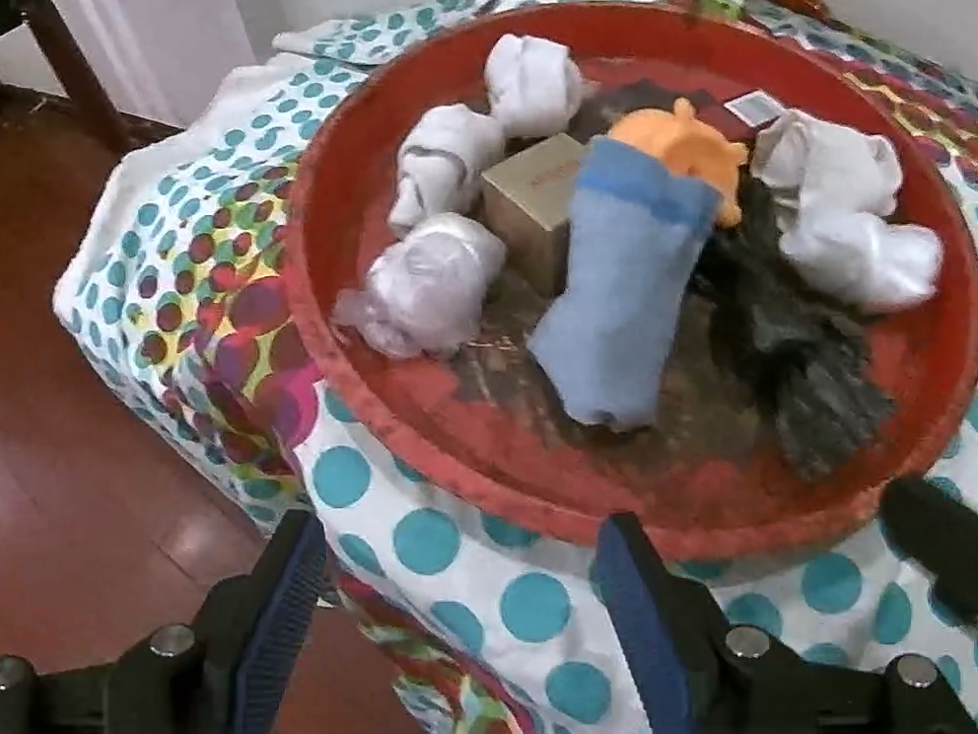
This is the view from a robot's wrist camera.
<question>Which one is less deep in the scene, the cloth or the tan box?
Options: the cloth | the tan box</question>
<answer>the cloth</answer>
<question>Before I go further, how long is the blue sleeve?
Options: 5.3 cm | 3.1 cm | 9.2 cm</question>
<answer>9.2 cm</answer>
